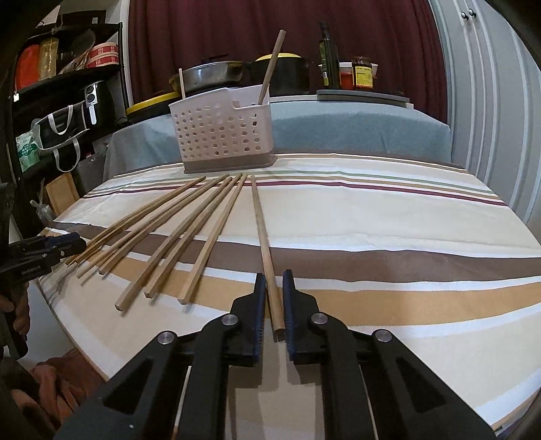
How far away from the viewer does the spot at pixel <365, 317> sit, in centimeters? 10.1 centimeters.
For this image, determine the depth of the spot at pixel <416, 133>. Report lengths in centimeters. 39.8 centimeters.
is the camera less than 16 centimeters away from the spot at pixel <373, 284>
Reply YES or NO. YES.
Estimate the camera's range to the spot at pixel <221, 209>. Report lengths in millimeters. 227 millimeters.
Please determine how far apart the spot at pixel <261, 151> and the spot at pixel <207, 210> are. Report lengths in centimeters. 15.8 centimeters.
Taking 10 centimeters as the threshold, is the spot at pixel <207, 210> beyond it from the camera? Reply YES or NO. YES.
